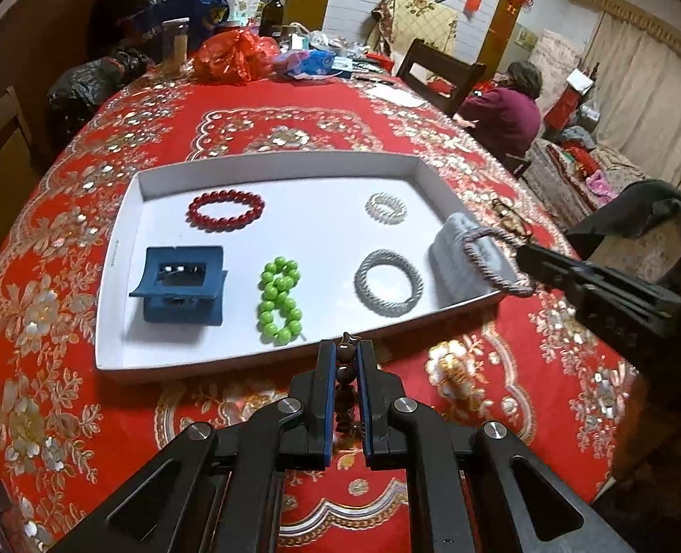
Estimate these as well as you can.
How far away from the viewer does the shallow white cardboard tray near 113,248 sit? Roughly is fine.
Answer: Close to 18 centimetres.
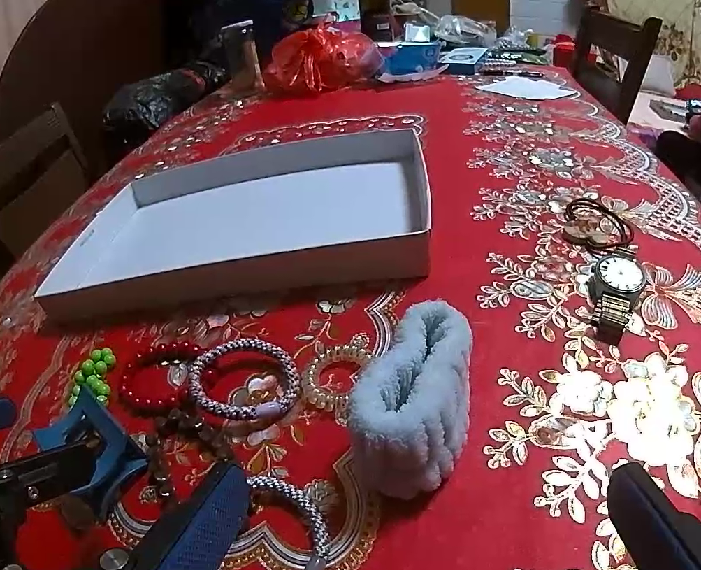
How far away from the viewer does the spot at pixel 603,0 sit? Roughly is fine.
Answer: Close to 194 centimetres.
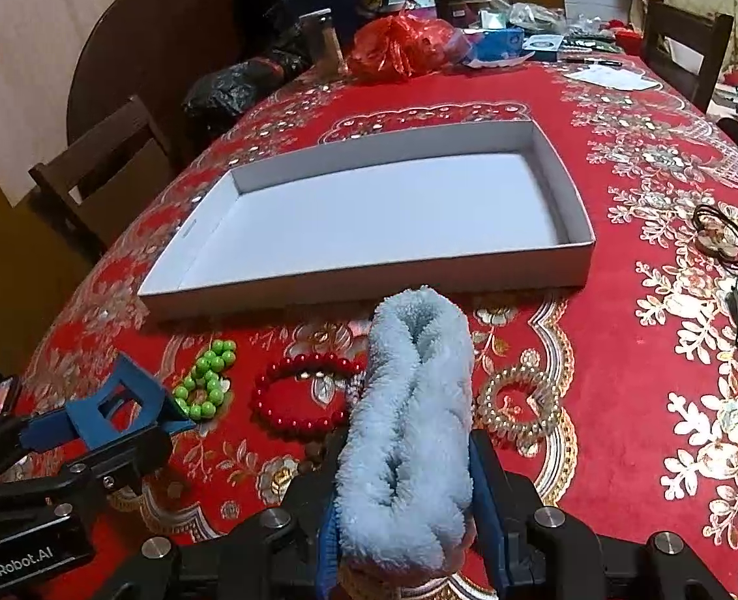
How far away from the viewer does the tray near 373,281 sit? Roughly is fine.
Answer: Close to 25 centimetres.
